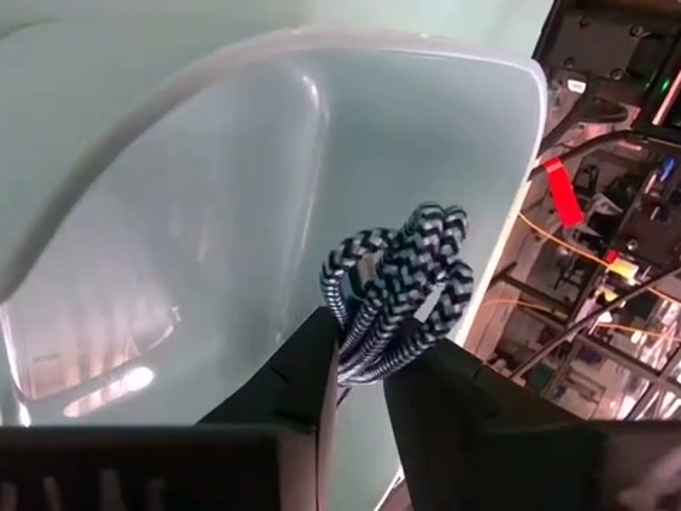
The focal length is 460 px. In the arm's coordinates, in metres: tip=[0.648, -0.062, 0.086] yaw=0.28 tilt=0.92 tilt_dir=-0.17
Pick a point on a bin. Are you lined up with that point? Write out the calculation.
Bin: pixel (200, 200)
Spot straight below the gripper: (190, 216)
Error right in the picture ≈ 0.005 m
Error up in the picture ≈ 0.004 m
Picture right, in the arm's axes = (cos(yaw), sin(yaw)) = (cos(0.28), sin(0.28)) = (0.961, 0.276)
Picture up, in the arm's axes = (-sin(yaw), cos(yaw)) = (-0.276, 0.961)
Move = error right × picture right + error up × picture up = 0.005 × (0.961, 0.276) + 0.004 × (-0.276, 0.961) = (0.004, 0.005) m
Target = tip + move = (0.648, -0.062) + (0.004, 0.005) = (0.652, -0.057) m
Distance to move = √(0.004² + 0.005²) = 0.006 m
Lined up (within 0.02 m)? 0.006 < 0.02, so yes
